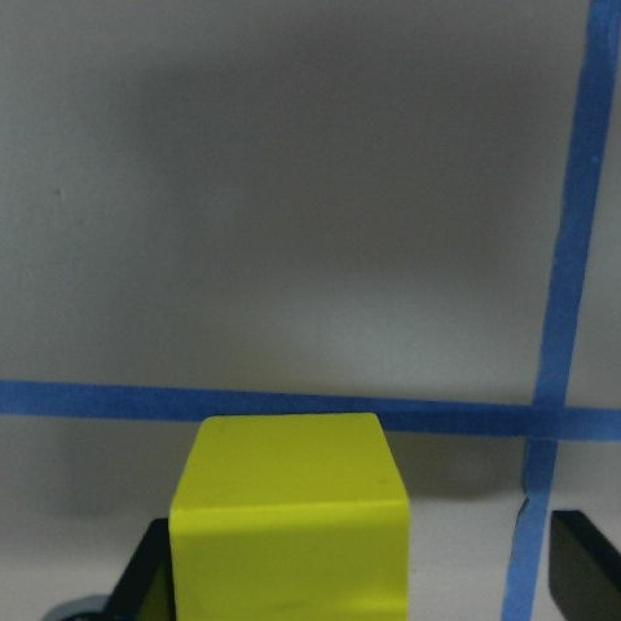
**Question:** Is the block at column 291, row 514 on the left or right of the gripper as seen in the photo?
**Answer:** That's left.

